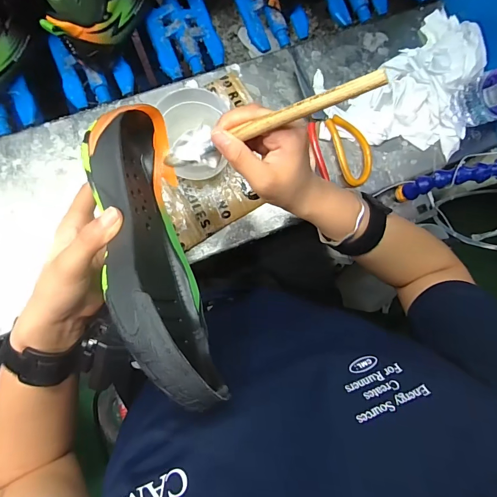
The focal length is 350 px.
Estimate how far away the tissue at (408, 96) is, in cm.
49.6
